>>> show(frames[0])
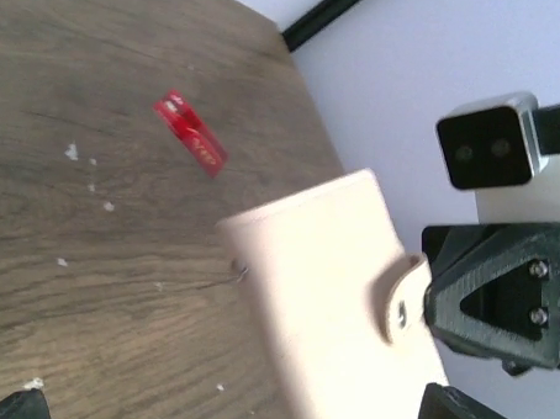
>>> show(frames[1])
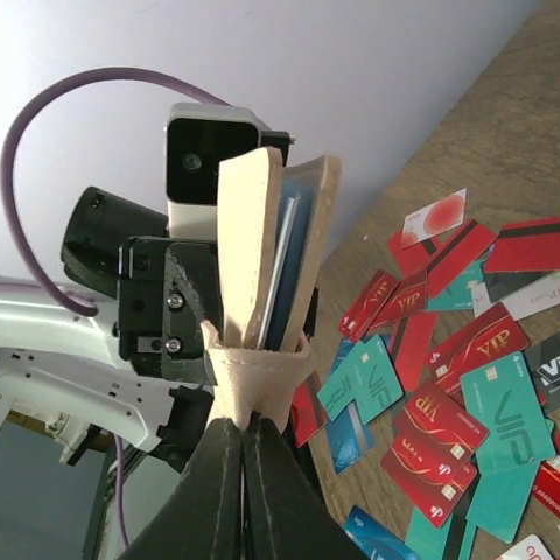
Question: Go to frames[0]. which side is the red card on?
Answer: left

